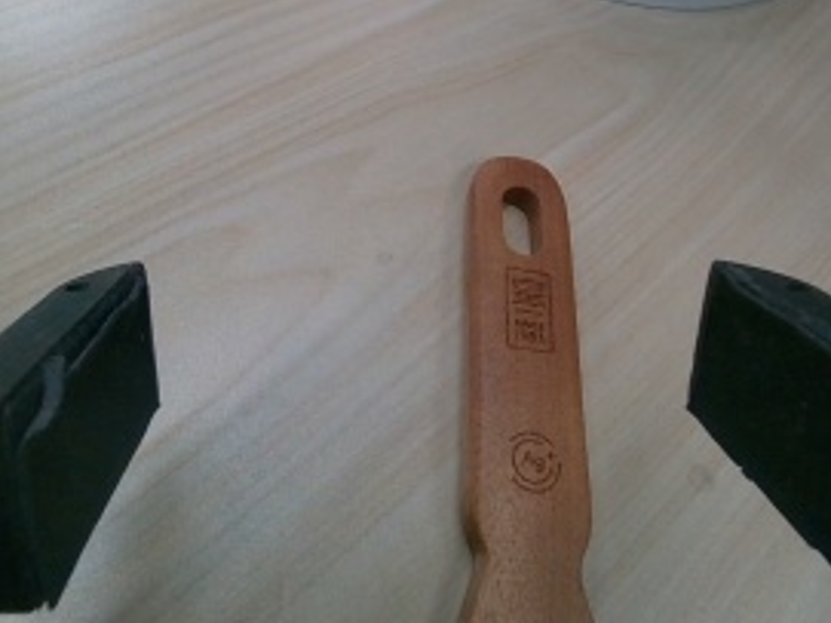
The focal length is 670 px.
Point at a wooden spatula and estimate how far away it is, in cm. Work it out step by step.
Pixel: (525, 394)
Opposite edges: (467, 389), (581, 389)
Span in pixels = 581 - 467 = 114 px
Real span ≈ 2.5 cm
Distance from the camera = focal length × real span / span in pixels = 670 × 2.5 / 114 = 14.7 cm
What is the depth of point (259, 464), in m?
0.132
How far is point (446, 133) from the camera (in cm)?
18.3
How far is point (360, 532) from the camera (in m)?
0.129
